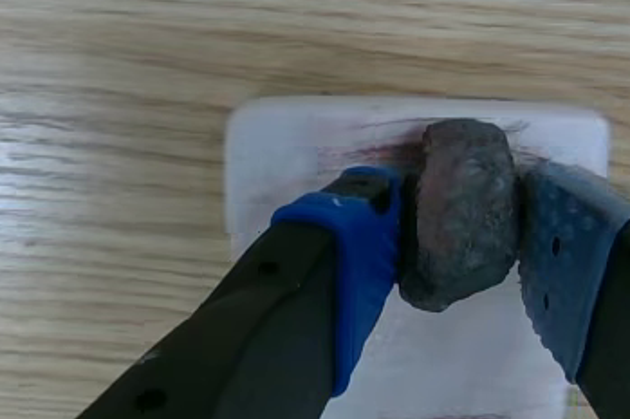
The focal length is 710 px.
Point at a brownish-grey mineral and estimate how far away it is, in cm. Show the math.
Pixel: (461, 242)
Edges: (409, 212), (519, 220)
Size in the image = √((519 - 409)² + (220 - 212)²) = 110 px
Real size ≈ 1.9 cm
Distance from the camera = focal length · real size / size in the image = 710 · 1.9 / 110 = 12.3 cm
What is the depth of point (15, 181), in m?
0.13
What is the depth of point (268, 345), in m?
0.09
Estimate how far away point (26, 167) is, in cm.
13.0
